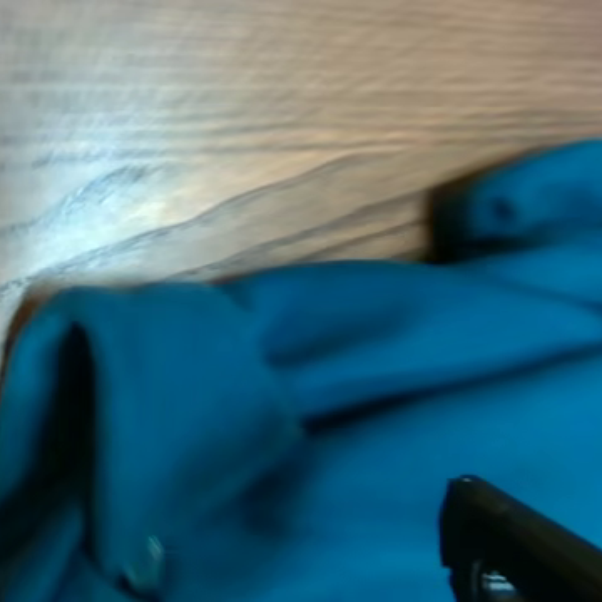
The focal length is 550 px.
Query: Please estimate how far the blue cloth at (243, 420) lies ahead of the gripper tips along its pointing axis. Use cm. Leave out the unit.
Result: 3.8
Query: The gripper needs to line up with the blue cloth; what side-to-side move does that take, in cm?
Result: 0.6 to the right
